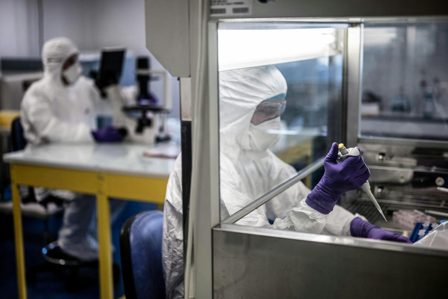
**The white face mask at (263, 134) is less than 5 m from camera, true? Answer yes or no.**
Yes

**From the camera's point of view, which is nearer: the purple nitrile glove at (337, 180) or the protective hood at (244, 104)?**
The purple nitrile glove

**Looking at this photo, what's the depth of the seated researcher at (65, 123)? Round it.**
Around 4.2 m

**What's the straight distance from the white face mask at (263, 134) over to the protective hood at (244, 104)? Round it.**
Around 0.2 m

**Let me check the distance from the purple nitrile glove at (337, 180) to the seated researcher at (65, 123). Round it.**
Around 2.7 m

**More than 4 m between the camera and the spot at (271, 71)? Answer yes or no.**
No

